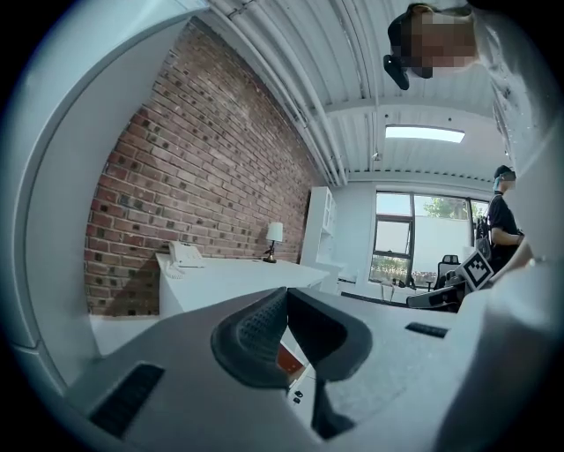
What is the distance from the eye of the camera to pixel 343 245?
2693 mm

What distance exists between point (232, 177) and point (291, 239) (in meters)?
1.110

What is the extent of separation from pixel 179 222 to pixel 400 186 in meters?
3.786

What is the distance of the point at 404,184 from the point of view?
2326 millimetres

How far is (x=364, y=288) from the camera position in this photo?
234.0 centimetres

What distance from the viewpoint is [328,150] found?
1.976 m

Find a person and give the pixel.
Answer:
[504,216]

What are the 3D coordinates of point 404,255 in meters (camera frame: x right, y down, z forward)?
(2.670, 0.693, 2.308)

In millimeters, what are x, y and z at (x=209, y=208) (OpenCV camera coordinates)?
(-493, -102, 806)

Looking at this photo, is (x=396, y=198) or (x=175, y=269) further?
(x=396, y=198)

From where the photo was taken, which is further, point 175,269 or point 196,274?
point 196,274

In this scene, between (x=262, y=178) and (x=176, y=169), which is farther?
(x=262, y=178)

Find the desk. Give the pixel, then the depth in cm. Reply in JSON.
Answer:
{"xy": [239, 278], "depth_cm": 58.3}

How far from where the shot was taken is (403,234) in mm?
2426

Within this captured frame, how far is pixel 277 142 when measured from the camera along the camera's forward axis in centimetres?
132.0

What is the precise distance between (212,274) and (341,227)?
2.765 metres

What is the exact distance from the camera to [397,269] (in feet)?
7.616

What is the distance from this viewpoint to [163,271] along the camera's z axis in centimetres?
38.5

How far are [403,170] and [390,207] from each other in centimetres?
89.9
